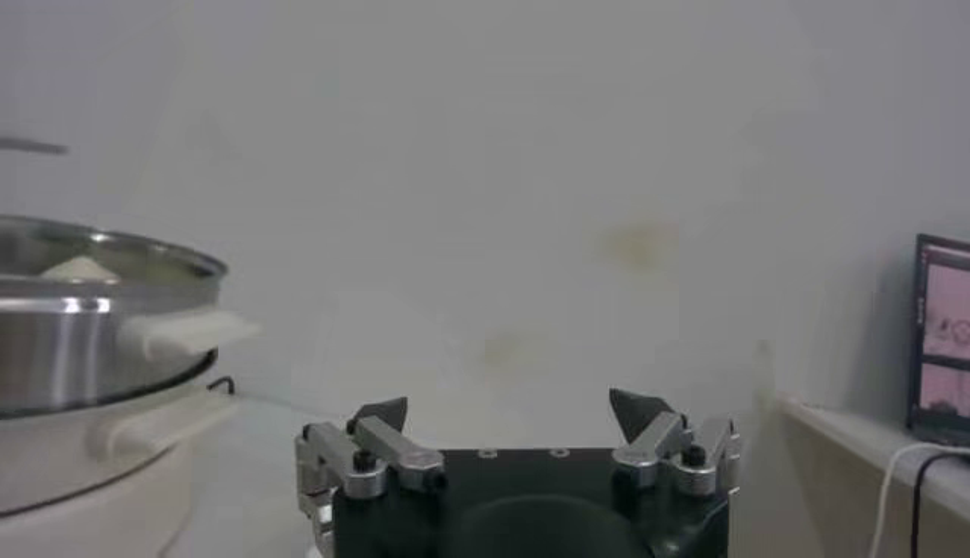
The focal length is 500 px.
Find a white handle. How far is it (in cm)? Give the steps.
Location: (179, 334)
Opposite edges: (119, 342), (257, 324)
Apparent size = sqrt((257 - 119)^2 + (342 - 324)^2) = 139 px
Real size ≈ 8.9 cm
Depth = focal length * real size / apparent size = 500 * 8.9 / 139 = 32.0 cm
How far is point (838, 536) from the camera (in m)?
0.72
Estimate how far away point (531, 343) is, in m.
0.70
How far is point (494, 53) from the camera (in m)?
0.67
